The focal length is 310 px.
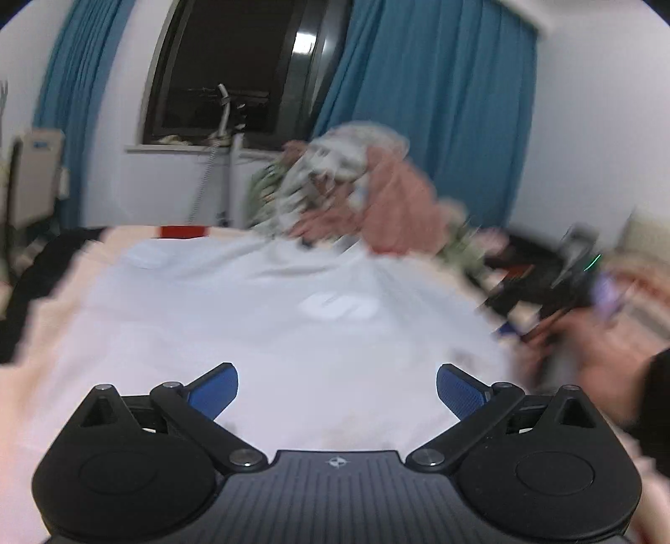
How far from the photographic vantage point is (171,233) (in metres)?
0.464

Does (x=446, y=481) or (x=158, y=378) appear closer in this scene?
(x=446, y=481)

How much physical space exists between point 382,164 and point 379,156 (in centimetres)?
3.7

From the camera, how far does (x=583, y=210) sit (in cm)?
137.4

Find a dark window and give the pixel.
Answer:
(234, 71)

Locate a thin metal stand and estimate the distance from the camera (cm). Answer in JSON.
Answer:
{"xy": [222, 138], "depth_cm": 123.8}

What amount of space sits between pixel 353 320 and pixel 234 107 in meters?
1.281

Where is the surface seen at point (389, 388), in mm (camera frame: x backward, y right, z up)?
(-254, 43, -81)

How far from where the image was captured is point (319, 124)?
4.731ft

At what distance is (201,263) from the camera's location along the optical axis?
0.373 metres

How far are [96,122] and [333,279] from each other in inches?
69.95

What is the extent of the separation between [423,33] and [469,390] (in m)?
2.029

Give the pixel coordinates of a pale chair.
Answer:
(31, 175)

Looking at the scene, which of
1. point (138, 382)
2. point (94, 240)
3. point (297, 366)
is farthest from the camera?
point (94, 240)

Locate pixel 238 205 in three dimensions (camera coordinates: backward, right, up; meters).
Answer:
(-1.485, -0.509, 0.443)

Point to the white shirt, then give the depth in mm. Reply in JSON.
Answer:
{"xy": [268, 318], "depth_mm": 322}

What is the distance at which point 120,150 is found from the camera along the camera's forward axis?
4.205ft

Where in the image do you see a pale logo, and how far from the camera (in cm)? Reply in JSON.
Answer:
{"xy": [337, 307], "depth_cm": 36.7}

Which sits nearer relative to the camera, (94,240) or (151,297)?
(151,297)

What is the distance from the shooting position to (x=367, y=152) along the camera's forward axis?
114.5cm

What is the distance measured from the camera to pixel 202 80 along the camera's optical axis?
1345 mm

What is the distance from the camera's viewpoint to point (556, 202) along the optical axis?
1.582m
